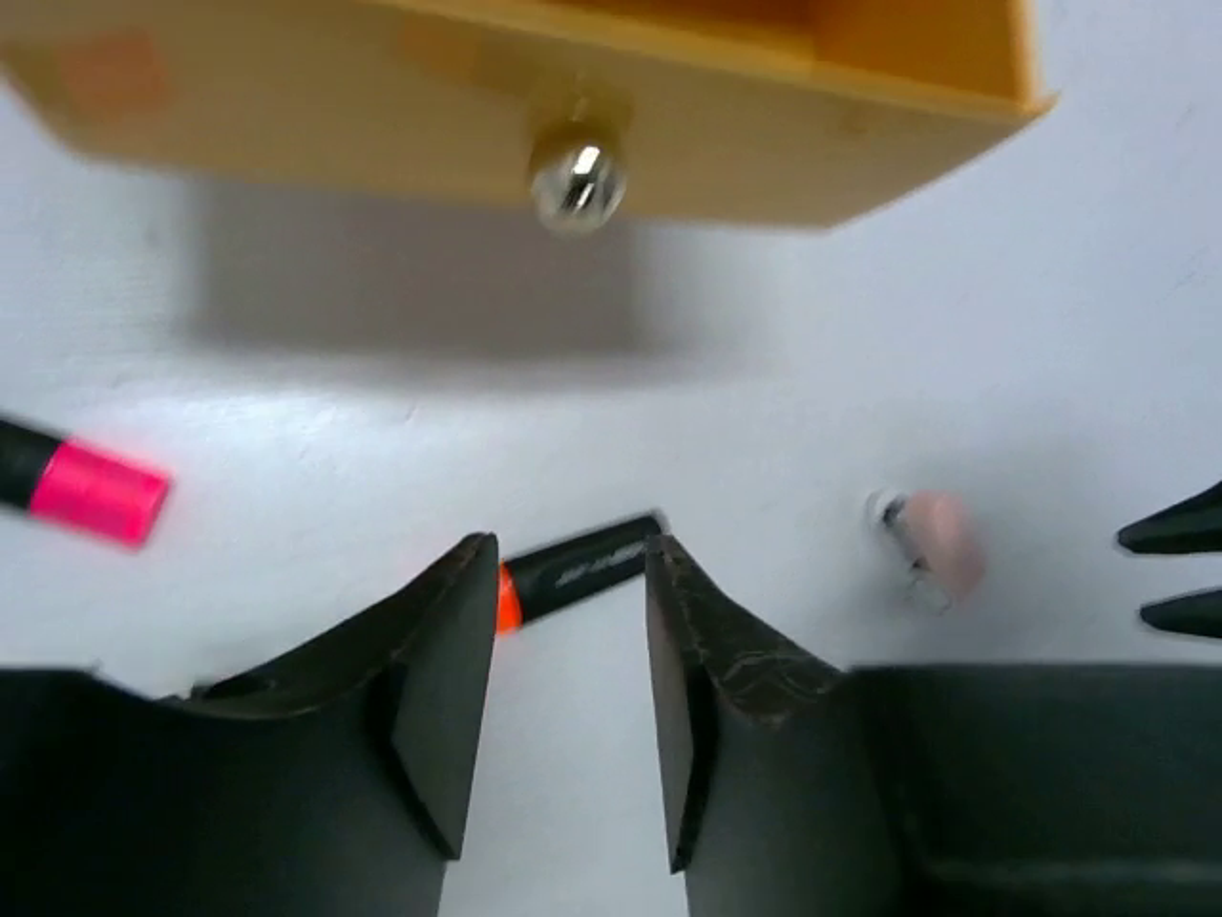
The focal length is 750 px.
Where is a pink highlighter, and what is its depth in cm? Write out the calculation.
Location: (86, 490)
Edges: (61, 526), (88, 444)
Size in the image = √((88 - 61)² + (526 - 444)²) = 86 px
Actual size ≈ 2.7 cm
Distance from the camera = focal length · actual size / size in the image = 750 · 2.7 / 86 = 23.5 cm
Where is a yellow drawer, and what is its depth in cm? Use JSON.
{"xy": [380, 96], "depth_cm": 14.9}
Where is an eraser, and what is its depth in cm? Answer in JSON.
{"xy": [936, 543], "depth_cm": 34.1}
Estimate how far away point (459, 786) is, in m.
0.112
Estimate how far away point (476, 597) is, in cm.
12.5
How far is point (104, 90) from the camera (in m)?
0.140
